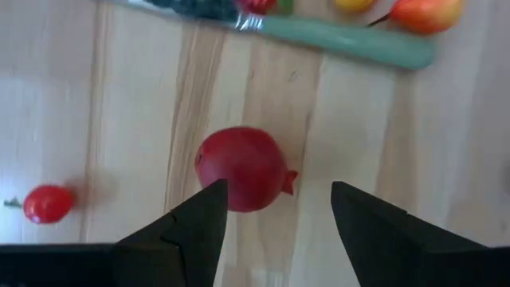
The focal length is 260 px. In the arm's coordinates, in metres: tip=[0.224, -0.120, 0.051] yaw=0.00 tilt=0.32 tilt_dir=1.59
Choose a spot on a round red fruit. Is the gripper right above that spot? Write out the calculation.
Round red fruit: pixel (242, 169)
Spot straight below the gripper: (277, 183)
Offset right in the picture ≈ -0.017 m
Offset up in the picture ≈ 0.008 m
Picture right, in the arm's axes = (cos(yaw), sin(yaw)) = (cos(0.00), sin(0.00)) = (1.000, 0.000)
Picture up, in the arm's axes = (-sin(yaw), cos(yaw)) = (0.000, 1.000)
Move = offset right × picture right + offset up × picture up = -0.017 × (1.000, 0.000) + 0.008 × (0.000, 1.000) = (-0.017, 0.008) m
New position = tip + move = (0.224, -0.120) + (-0.017, 0.008) = (0.207, -0.112) m
Length of the move = √((-0.017)² + 0.008²) = 0.019 m
Lined up (within 0.02 m)? 0.019 < 0.02, so yes
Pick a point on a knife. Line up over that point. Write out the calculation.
Knife: pixel (350, 41)
Spot straight below the gripper: (277, 183)
Offset right in the picture ≈ 0.042 m
Offset up in the picture ≈ 0.077 m
Picture right, in the arm's axes = (cos(yaw), sin(yaw)) = (cos(0.00), sin(0.00)) = (1.000, 0.000)
Picture up, in the arm's axes = (-sin(yaw), cos(yaw)) = (0.000, 1.000)
Move = offset right × picture right + offset up × picture up = 0.042 × (1.000, 0.000) + 0.077 × (0.000, 1.000) = (0.042, 0.077) m
New position = tip + move = (0.224, -0.120) + (0.042, 0.077) = (0.266, -0.043) m
Length of the move = √(0.042² + 0.077²) = 0.088 m
Lined up to begin with (within 0.02 m)? 0.088 ≥ 0.02, so no
